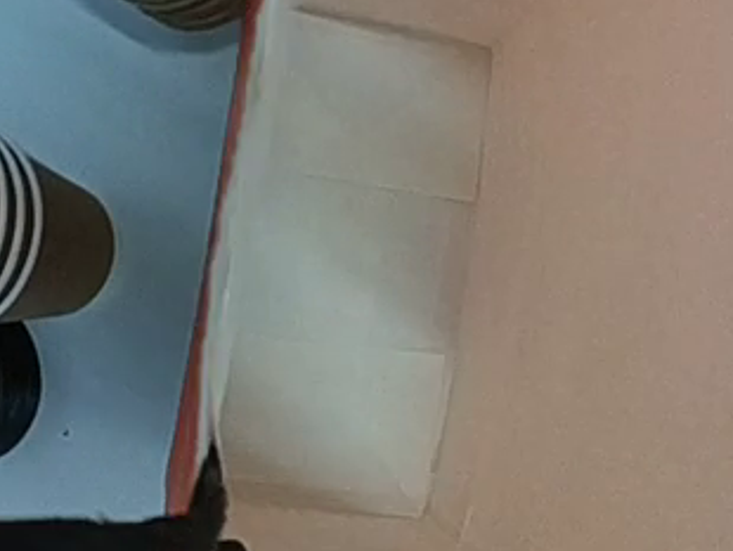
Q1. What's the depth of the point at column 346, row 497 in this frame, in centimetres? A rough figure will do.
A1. About 33 cm from the camera.

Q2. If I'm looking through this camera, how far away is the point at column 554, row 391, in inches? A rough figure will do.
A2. Roughly 10 in.

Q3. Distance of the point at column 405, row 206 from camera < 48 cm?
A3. yes

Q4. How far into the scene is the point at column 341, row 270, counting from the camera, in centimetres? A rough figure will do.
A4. It's roughly 32 cm from the lens.

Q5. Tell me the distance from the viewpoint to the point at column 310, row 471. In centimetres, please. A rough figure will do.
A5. It's about 33 cm away.

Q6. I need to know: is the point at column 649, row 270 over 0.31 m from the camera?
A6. no

